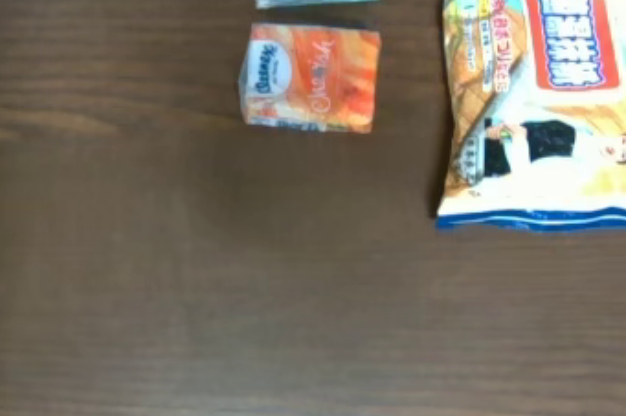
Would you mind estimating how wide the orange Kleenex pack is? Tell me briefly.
The estimated width of the orange Kleenex pack is 7.3 cm.
